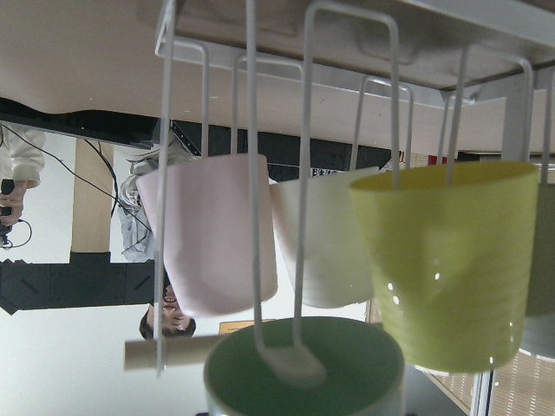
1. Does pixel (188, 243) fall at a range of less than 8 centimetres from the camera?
No.
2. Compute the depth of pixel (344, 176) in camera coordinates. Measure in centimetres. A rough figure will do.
23 centimetres.
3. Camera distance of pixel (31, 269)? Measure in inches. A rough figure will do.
40 inches.
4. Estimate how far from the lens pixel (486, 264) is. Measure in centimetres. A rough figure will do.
15 centimetres.
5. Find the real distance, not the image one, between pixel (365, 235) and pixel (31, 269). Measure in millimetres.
1087 millimetres.
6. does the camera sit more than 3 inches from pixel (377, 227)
Yes.
